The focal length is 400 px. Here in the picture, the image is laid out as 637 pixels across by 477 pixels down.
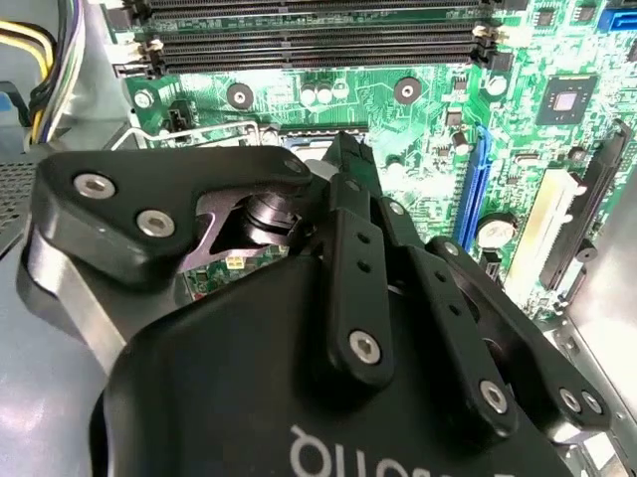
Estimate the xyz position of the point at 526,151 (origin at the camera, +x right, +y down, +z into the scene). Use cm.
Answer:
(10.3, -4.2, 19.3)

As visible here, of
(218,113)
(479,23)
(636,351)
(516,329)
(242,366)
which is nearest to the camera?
(242,366)

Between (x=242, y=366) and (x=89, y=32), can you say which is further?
(x=89, y=32)

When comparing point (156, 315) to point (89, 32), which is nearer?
point (156, 315)

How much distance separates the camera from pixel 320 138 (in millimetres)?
185

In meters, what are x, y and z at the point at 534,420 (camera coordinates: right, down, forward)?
(0.051, 0.043, 0.092)

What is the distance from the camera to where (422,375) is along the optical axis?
80 mm

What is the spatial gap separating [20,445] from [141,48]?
14.2 cm

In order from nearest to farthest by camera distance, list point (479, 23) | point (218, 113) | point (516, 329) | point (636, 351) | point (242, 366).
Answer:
point (242, 366), point (516, 329), point (479, 23), point (218, 113), point (636, 351)

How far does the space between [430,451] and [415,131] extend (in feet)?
0.50

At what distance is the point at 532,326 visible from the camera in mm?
112

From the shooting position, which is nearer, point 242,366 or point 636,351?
point 242,366

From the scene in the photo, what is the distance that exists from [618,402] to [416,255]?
0.21 metres

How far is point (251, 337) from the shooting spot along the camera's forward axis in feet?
0.22

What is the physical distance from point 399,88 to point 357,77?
0.02 meters

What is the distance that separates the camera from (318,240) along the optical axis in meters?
0.10

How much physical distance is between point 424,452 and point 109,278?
0.06 metres

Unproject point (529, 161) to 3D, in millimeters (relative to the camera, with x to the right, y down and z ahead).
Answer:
(105, -37, 193)

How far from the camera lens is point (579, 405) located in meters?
0.09

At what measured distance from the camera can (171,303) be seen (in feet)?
0.25

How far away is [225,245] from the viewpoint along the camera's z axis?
0.11m

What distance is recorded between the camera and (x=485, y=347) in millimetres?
86
